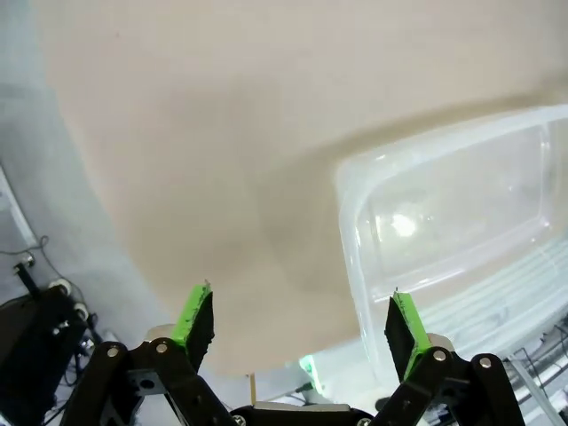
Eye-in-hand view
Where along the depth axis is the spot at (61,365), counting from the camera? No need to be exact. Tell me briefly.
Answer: The spot at (61,365) has a depth from the camera of 101 cm.
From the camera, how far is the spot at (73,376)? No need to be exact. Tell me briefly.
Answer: The spot at (73,376) appears at a camera distance of 123 cm.
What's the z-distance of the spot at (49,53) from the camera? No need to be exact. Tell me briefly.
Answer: Seen from the camera, the spot at (49,53) lies at a depth of 20 cm.
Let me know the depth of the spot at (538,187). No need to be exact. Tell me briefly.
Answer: Relative to the camera, the spot at (538,187) sits at a depth of 30 cm.
